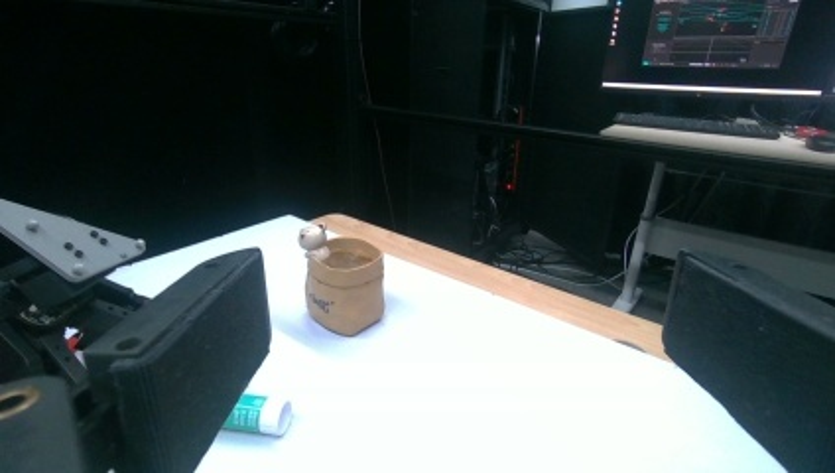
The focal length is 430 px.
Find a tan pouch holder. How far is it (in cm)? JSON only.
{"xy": [343, 286], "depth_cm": 40.7}
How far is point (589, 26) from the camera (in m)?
1.791
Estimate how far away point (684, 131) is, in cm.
125.9
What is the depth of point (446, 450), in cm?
31.0
